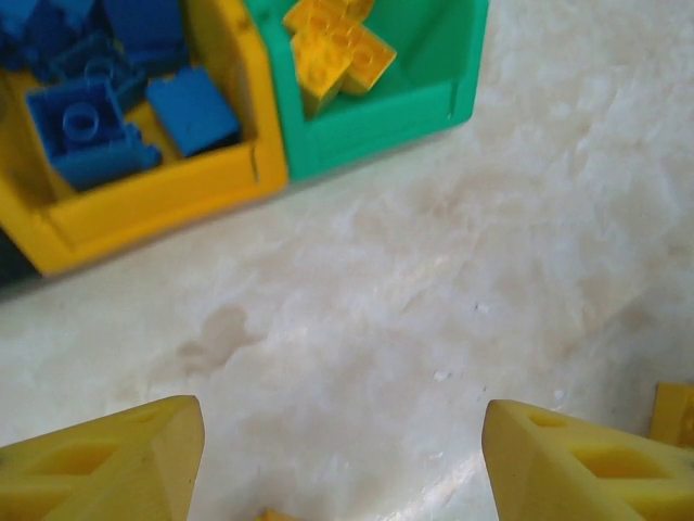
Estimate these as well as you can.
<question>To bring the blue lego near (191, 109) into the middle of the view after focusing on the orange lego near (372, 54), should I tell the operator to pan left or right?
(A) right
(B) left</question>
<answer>(B)</answer>
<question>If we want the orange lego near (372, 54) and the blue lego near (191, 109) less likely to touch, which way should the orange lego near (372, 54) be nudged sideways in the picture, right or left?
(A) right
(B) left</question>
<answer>(A)</answer>
